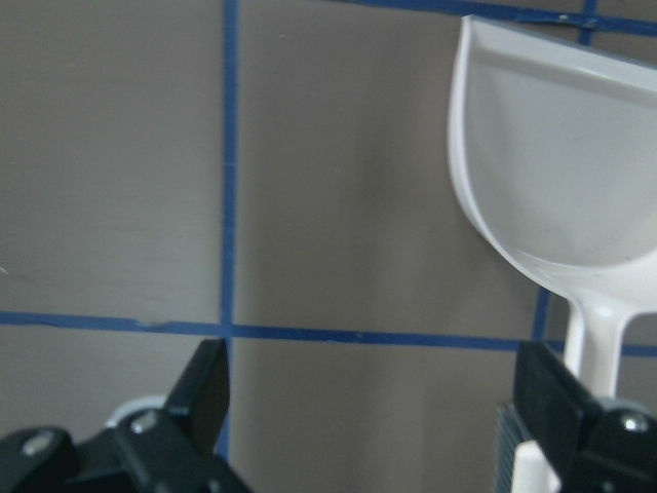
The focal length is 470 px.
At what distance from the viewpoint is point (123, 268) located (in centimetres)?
32.8

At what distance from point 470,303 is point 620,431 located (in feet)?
0.857

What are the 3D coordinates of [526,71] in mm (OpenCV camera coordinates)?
(133, -120, 328)

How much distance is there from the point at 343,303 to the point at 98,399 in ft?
0.623

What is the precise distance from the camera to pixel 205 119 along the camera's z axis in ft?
1.050

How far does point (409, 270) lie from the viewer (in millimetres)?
349

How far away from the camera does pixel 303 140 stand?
329 millimetres

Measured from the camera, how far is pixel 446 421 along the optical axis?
1.193ft

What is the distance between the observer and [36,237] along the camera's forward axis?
0.323 m

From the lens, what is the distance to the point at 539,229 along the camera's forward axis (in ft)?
1.155

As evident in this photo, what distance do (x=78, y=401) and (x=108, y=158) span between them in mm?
175

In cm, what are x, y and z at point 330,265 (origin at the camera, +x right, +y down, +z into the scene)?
(-0.2, 1.5, 34.4)

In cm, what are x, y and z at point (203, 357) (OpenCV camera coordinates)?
(-3.4, 3.0, 12.5)

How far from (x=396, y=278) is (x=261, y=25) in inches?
7.87

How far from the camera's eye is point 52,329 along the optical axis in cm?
33.3

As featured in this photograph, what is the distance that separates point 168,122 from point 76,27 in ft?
0.276

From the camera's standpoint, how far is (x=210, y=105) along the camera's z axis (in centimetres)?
31.9

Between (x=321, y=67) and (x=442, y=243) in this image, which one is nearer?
(x=321, y=67)

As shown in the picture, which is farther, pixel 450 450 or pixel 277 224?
pixel 450 450

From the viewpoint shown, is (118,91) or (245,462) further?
(245,462)

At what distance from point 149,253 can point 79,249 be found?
47 mm
